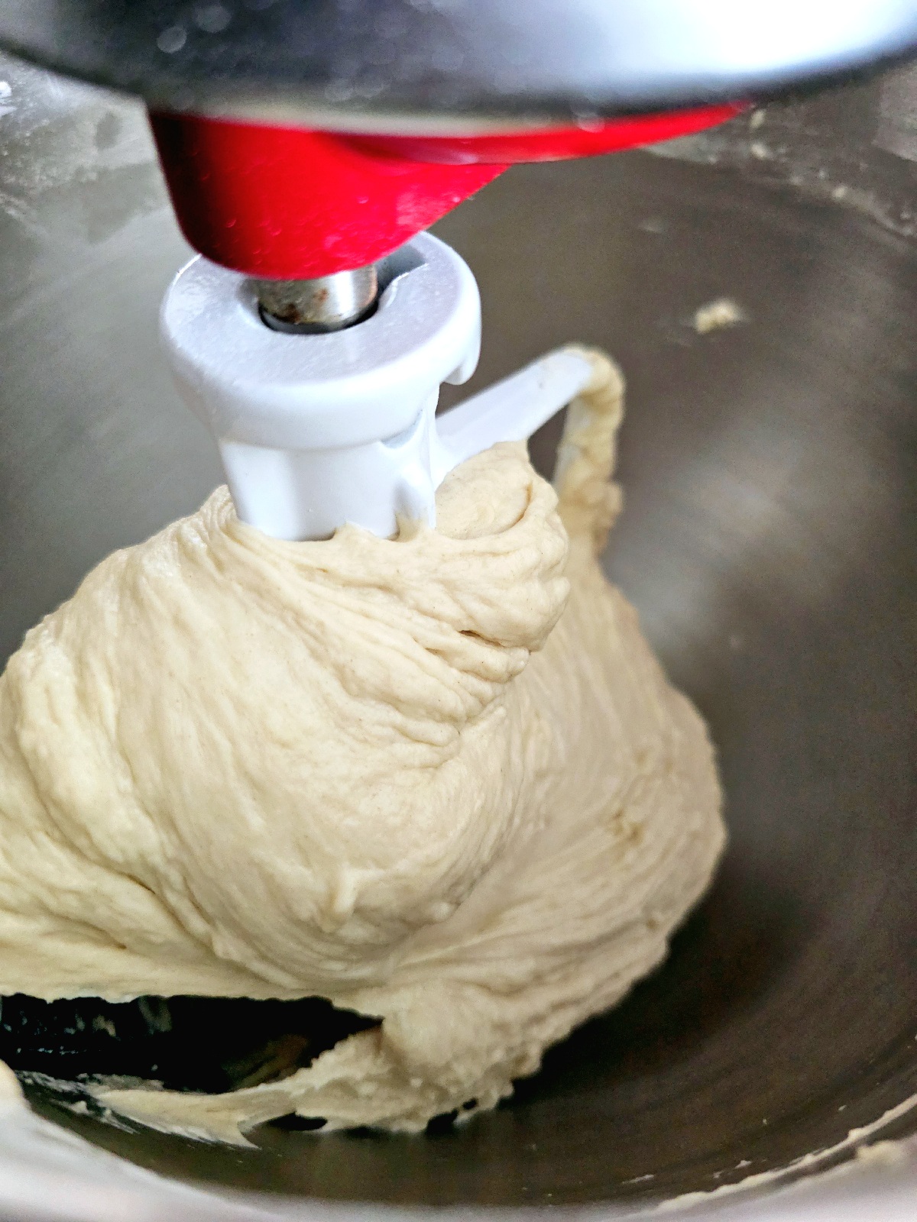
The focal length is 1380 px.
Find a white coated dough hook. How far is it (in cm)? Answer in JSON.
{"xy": [348, 395], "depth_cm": 15.7}
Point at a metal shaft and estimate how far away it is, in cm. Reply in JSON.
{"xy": [318, 301], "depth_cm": 16.1}
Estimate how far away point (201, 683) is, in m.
0.186
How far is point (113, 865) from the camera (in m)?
0.190
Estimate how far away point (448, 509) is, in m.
0.206
